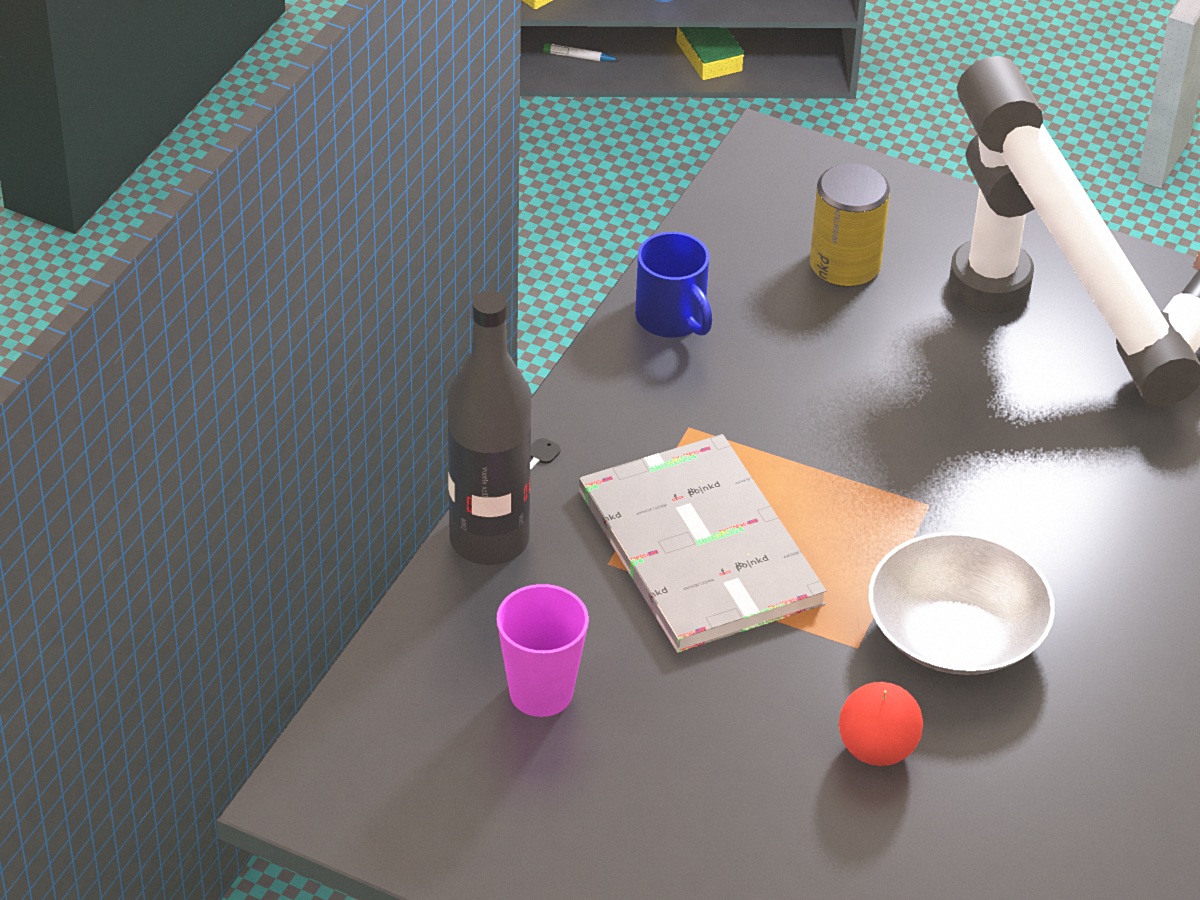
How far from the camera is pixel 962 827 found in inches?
107.73

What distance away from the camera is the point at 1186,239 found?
4.44 meters

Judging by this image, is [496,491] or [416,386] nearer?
[496,491]

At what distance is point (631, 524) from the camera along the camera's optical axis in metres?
2.95

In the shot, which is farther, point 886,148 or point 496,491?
point 886,148

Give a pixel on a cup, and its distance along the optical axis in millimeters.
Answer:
(542, 646), 2830 millimeters

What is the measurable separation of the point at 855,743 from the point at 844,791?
0.151 feet

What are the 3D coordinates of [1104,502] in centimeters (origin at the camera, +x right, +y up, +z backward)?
(48.6, -5.1, -301.7)

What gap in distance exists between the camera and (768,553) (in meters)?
2.93

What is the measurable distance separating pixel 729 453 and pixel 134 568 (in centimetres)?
59.5

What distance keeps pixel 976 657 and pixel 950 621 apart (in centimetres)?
4.8

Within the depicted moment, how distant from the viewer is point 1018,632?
9.456ft

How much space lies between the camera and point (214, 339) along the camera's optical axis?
10.049 feet

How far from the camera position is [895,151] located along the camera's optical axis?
4.56 metres

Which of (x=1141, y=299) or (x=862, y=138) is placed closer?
(x=1141, y=299)

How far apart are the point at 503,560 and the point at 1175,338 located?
70.0 centimetres

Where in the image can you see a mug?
[673, 285]

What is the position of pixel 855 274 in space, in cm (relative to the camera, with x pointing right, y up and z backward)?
(26.2, 18.0, -320.7)

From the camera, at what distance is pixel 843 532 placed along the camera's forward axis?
2.98 meters
